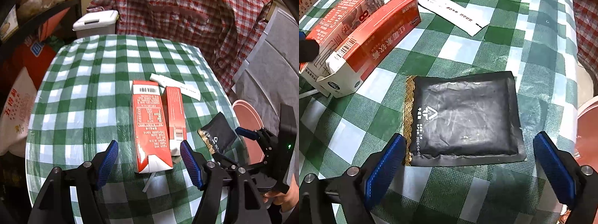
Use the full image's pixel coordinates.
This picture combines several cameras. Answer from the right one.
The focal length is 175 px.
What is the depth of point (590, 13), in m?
0.418
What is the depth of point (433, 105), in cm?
12.8
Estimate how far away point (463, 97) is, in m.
0.132
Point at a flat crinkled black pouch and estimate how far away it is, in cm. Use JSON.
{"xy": [465, 119], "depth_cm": 12.4}
